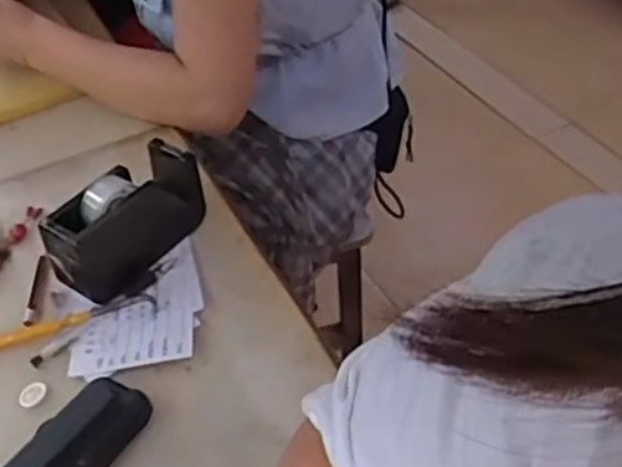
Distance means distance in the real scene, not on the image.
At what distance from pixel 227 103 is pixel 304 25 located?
169 mm

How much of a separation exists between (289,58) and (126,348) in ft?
1.514

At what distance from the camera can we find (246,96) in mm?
800

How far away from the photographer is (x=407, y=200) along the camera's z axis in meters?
1.792

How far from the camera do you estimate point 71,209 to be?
1.943 feet

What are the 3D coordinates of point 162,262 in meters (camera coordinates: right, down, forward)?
(-0.122, 0.024, 0.624)

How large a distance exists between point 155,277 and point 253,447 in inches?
6.87

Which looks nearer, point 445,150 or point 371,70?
point 371,70

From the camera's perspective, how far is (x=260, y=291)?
1.971 ft

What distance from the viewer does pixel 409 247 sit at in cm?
178.1

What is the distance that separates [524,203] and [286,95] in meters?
1.085

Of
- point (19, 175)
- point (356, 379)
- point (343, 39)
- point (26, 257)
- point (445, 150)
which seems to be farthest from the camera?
point (445, 150)

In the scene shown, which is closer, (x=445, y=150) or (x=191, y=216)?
(x=191, y=216)

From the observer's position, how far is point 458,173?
185.2 cm

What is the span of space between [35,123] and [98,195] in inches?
9.43

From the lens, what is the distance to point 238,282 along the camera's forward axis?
60.7 cm

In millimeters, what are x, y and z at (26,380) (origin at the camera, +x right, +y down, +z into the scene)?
(-205, 106, 553)

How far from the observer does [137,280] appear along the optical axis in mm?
607

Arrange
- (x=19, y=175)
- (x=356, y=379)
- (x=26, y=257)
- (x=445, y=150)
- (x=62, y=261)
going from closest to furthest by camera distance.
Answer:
(x=356, y=379) → (x=62, y=261) → (x=26, y=257) → (x=19, y=175) → (x=445, y=150)

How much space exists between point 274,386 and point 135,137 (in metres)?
0.333

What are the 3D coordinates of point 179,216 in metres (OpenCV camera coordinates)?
(-0.111, -0.014, 0.644)

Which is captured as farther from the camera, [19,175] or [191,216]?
[19,175]

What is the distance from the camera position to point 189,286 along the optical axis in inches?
23.64
